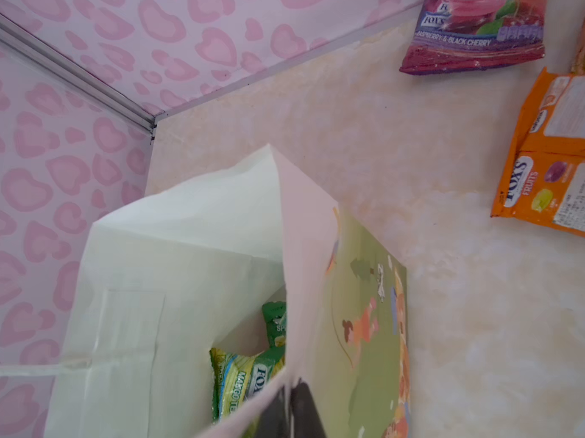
Input: Please tell me the depth of the green packet at (242, 375) as seen from the camera. Use m.
Output: about 0.206 m
Input: Give the lateral move that would center the gripper on the green packet at (242, 375). Use m.
Output: left: 0.032 m
